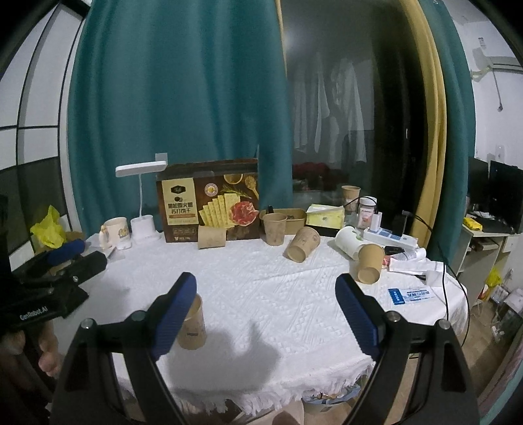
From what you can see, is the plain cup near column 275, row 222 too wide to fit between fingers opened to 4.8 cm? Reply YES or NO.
YES.

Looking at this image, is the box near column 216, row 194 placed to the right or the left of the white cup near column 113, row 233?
Right.

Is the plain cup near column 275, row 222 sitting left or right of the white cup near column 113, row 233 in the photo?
Right.

